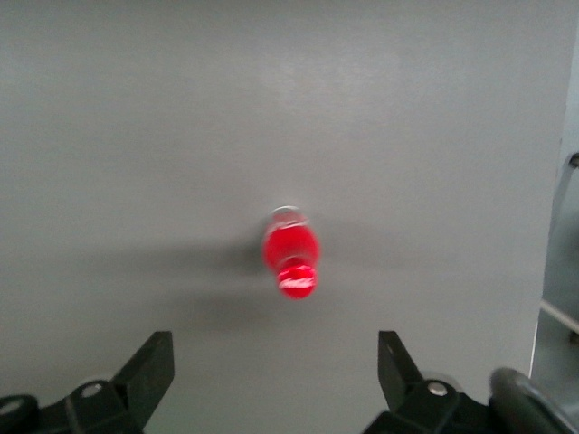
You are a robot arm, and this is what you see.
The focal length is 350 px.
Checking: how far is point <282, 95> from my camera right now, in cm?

40.5 cm

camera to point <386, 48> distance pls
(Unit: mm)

405 mm

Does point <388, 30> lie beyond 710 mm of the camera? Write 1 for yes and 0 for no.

0

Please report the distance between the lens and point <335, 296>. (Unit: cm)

45.4 cm

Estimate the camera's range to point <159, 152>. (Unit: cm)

40.5 cm

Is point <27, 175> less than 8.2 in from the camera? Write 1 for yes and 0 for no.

0

